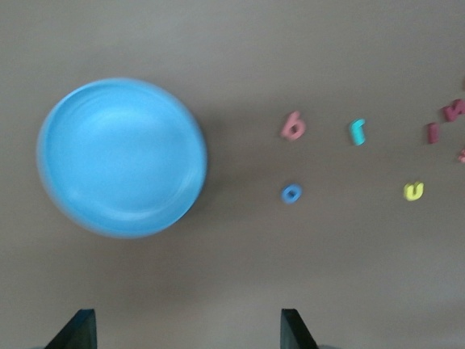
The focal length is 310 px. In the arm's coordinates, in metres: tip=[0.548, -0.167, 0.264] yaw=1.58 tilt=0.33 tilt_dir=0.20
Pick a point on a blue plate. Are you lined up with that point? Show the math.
Blue plate: pixel (123, 153)
Spot straight below the gripper: (187, 165)
Error right in the image ≈ -0.080 m
Error up in the image ≈ 0.018 m
Image right, in the arm's axes = (cos(yaw), sin(yaw)) = (cos(1.58), sin(1.58)) = (-0.009, 1.000)
Image up, in the arm's axes = (-sin(yaw), cos(yaw)) = (-1.000, -0.009)
Move = error right × image right + error up × image up = -0.080 × (-0.009, 1.000) + 0.018 × (-1.000, -0.009) = (-0.017, -0.080) m
New position = tip + move = (0.548, -0.167) + (-0.017, -0.080) = (0.531, -0.247) m
Length of the move = √((-0.017)² + (-0.080)²) = 0.082 m
Lined up (within 0.02 m)? 0.082 ≥ 0.02, so no
